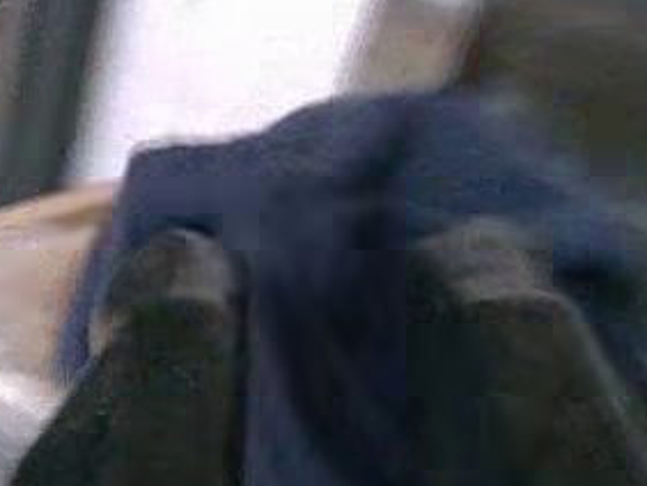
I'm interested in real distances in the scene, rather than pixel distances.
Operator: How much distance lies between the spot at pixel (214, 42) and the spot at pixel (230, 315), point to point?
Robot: 0.59 m
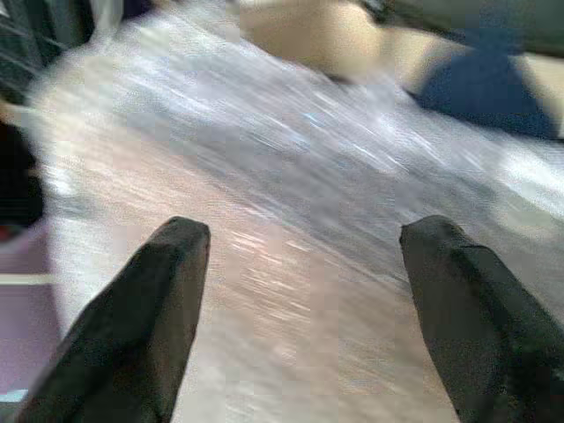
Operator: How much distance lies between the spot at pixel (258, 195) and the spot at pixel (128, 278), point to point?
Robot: 0.08 m
